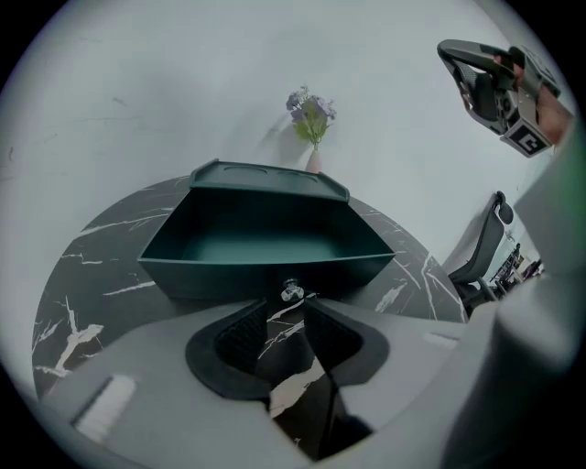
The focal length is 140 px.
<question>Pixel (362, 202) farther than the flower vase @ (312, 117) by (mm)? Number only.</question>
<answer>137</answer>
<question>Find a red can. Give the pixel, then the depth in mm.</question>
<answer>not found</answer>
